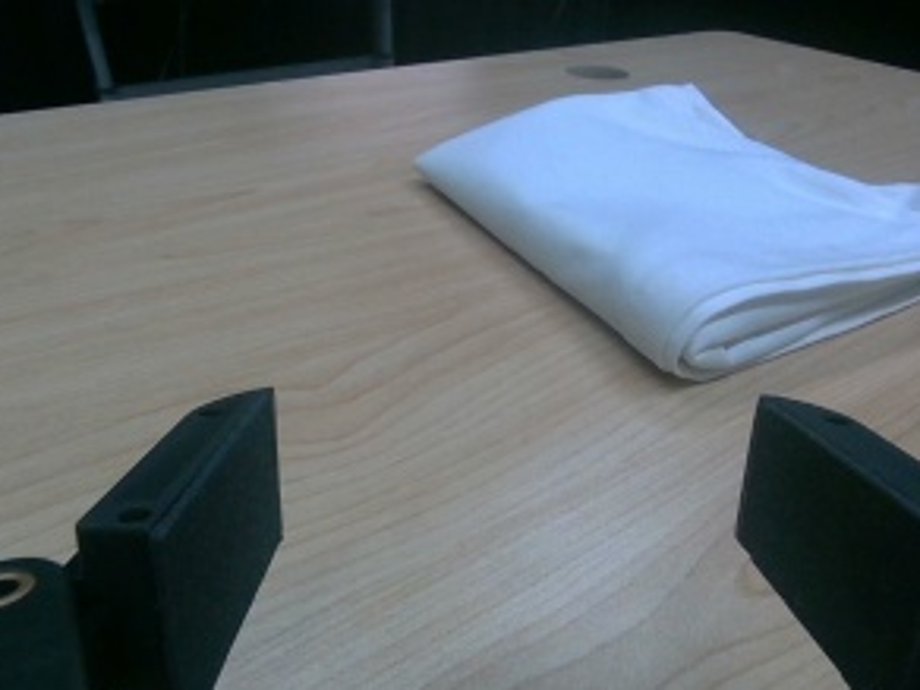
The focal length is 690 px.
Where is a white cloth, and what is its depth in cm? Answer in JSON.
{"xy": [729, 250], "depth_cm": 22.4}
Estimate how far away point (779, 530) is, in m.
0.09
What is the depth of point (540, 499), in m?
0.17
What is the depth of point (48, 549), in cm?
15.8
